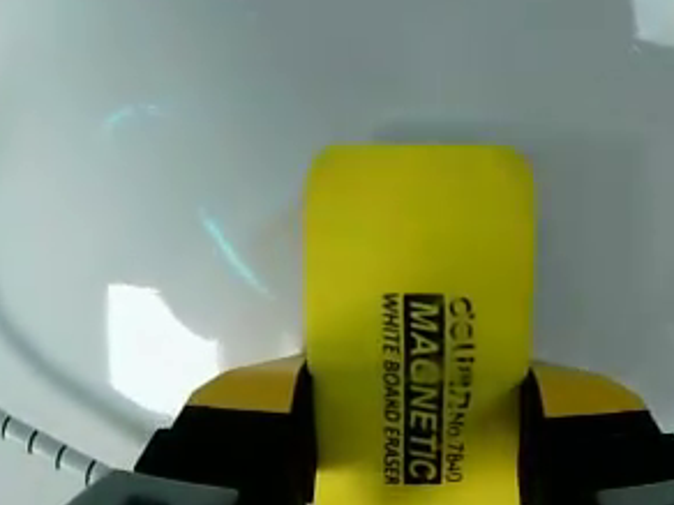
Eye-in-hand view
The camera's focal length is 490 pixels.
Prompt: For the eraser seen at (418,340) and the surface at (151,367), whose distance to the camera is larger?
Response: surface at (151,367)

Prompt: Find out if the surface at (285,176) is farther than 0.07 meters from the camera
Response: yes

